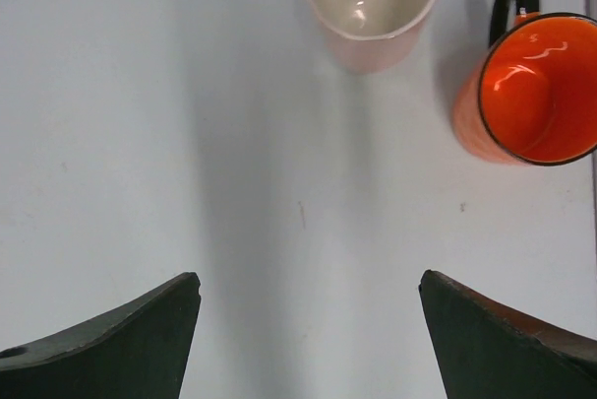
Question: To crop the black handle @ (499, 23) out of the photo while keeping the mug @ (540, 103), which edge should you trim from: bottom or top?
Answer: top

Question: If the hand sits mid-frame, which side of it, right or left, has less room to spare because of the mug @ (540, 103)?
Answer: right

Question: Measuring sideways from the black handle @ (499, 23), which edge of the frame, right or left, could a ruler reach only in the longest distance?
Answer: left

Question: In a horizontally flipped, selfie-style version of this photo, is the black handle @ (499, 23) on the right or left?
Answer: left

